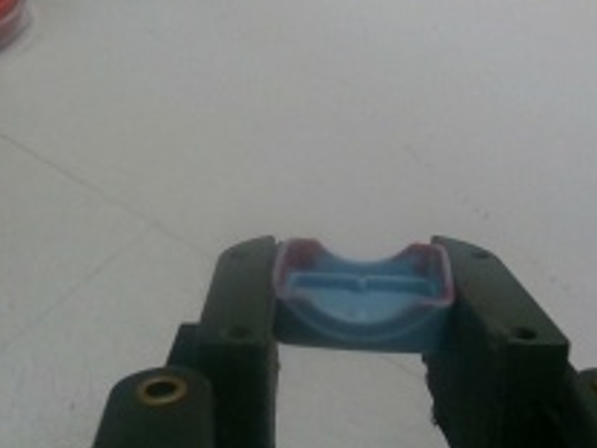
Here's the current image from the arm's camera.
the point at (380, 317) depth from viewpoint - 8.1 cm.
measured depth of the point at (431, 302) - 8.4 cm.
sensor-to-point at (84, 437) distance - 14.1 cm.
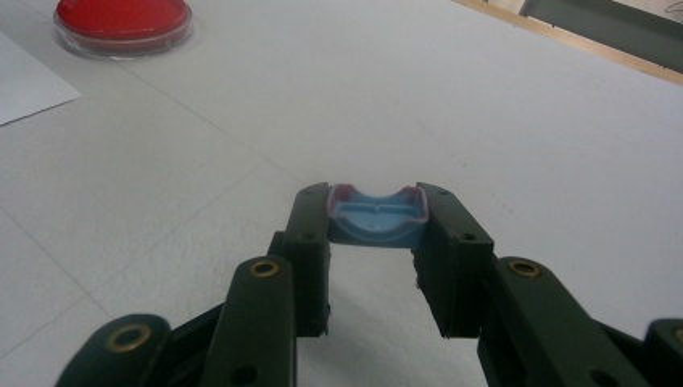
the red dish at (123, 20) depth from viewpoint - 22.0 cm.
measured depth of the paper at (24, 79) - 19.1 cm.
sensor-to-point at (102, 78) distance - 20.1 cm.
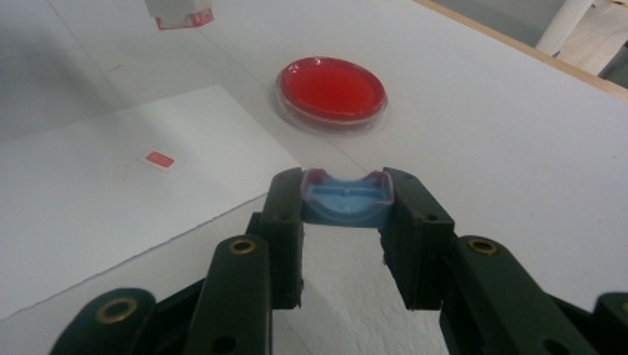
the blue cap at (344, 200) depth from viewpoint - 8.0 cm.
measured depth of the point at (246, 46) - 27.9 cm.
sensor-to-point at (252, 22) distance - 31.3 cm.
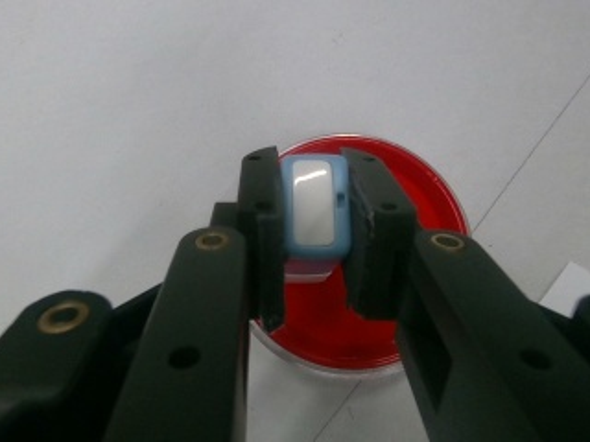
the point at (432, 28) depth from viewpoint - 16.3 cm.
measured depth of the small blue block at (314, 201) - 10.2 cm.
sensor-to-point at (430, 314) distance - 7.2 cm.
